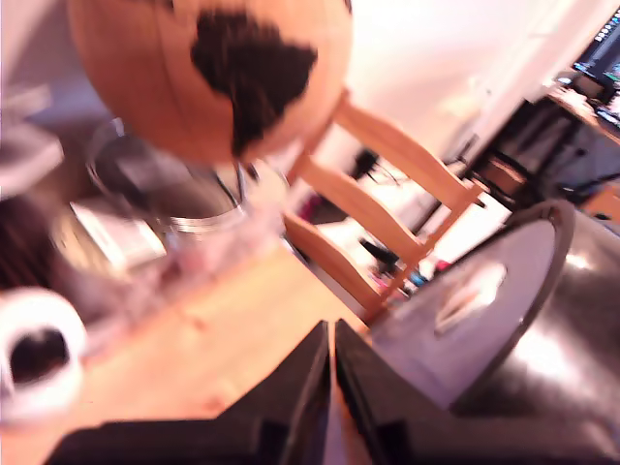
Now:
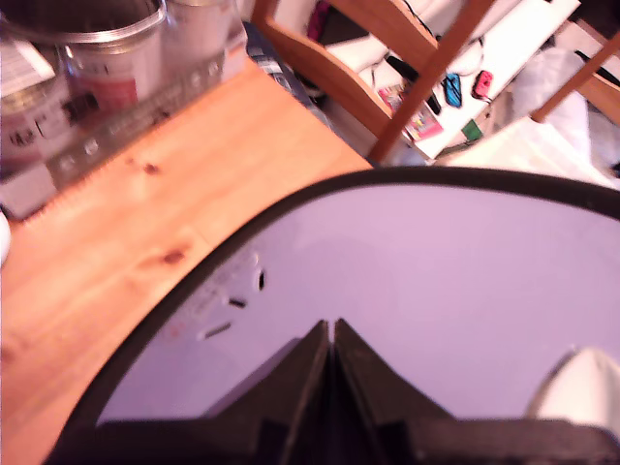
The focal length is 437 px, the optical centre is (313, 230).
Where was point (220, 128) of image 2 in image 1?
[254, 294]
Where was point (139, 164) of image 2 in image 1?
[189, 320]
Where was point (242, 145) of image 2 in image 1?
[272, 310]
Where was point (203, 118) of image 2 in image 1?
[242, 285]
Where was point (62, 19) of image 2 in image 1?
[170, 208]
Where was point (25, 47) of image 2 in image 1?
[144, 226]
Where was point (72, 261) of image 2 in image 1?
[127, 404]
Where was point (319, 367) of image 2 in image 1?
on the gripper
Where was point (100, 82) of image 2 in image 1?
[186, 254]
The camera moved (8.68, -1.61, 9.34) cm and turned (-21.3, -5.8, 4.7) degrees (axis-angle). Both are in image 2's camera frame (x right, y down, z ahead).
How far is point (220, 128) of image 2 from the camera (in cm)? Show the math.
In image 1: (254, 294)
Lens distortion: small
Without the rotation = (254, 294) rotated by (21.3, 5.8, -4.7) degrees = (297, 132)
Parallax in x = 297 - 220 = 77 px
Pixels from centre = 297 - 313 = -16 px
Depth = (focal length · move right - pixels from centre · move ahead) / parallax = (437 · 8.68 - (-16) · 9.34) / 77 = (3793.16 - (-149.44)) / 77 = 3942.6 / 77 = 51.2 cm
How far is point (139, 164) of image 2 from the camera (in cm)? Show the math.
In image 1: (189, 320)
Lens distortion: small
Without the rotation = (189, 320) rotated by (21.3, 5.8, -4.7) degrees = (238, 163)
Parallax in x = 238 - 139 = 99 px
Pixels from centre = 238 - 313 = -75 px
Depth = (focal length · move right - pixels from centre · move ahead) / parallax = (437 · 8.68 - (-75) · 9.34) / 99 = (3793.16 - (-700.5)) / 99 = 4493.66 / 99 = 45.4 cm
